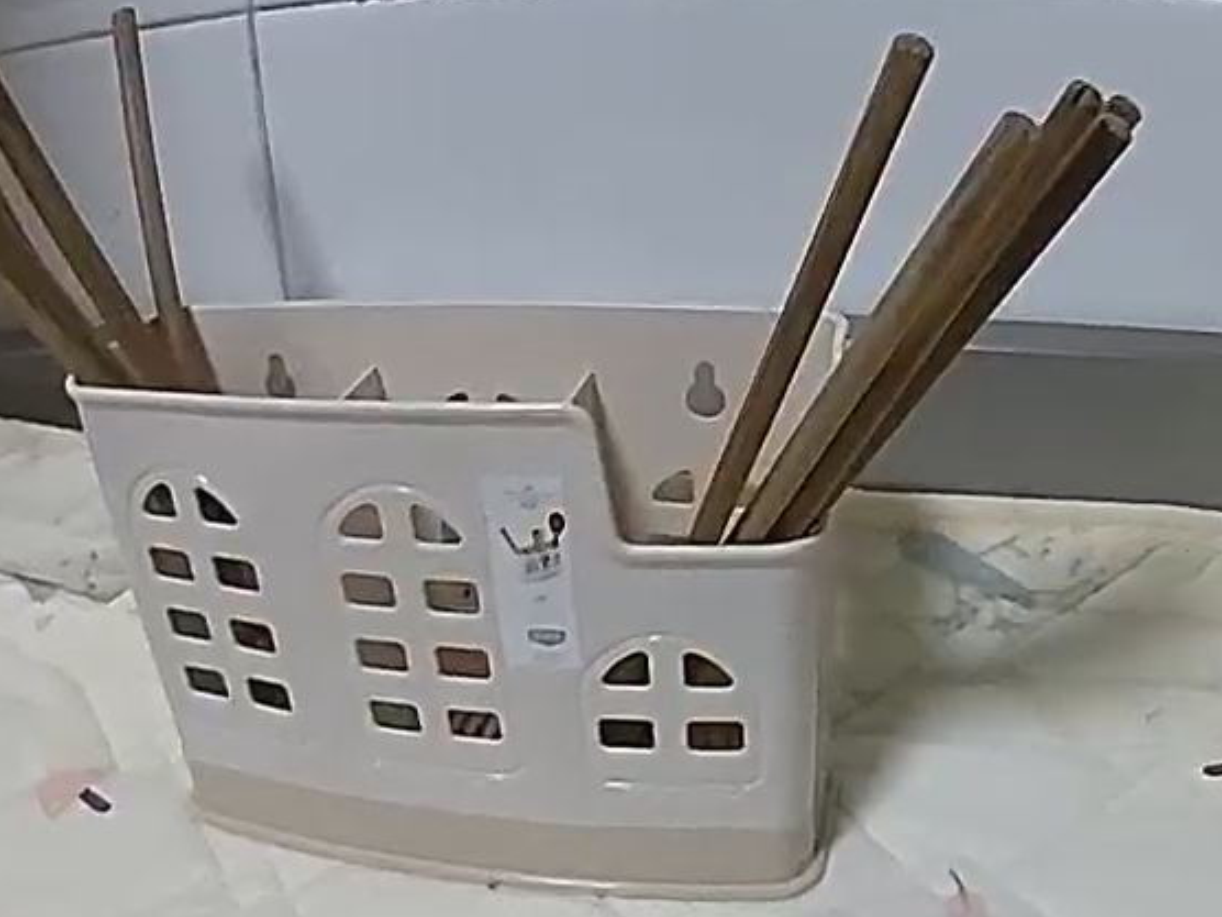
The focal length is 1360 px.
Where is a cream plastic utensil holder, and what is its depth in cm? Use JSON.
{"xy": [434, 612], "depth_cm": 32.4}
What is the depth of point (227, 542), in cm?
32.8
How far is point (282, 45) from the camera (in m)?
0.399
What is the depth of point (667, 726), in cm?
33.3
